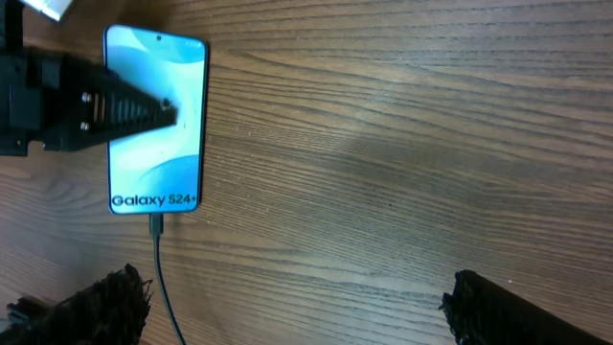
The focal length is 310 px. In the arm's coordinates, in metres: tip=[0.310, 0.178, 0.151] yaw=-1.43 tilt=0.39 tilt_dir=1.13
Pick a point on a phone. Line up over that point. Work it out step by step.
Phone: pixel (158, 60)
Where the gripper would land: (371, 173)
Error right in the image ≈ -0.177 m
Error up in the image ≈ 0.088 m
Image right, in the arm's axes = (cos(yaw), sin(yaw)) = (cos(-1.43), sin(-1.43)) = (0.140, -0.990)
Image up, in the arm's axes = (-sin(yaw), cos(yaw)) = (0.990, 0.140)
Move = error right × image right + error up × image up = -0.177 × (0.140, -0.990) + 0.088 × (0.990, 0.140) = (0.062, 0.188) m
New position = tip + move = (0.310, 0.178) + (0.062, 0.188) = (0.372, 0.366) m
Distance to move = √(0.062² + 0.188²) = 0.198 m
Lined up before moving (within 0.02 m)? 0.198 ≥ 0.02, so no
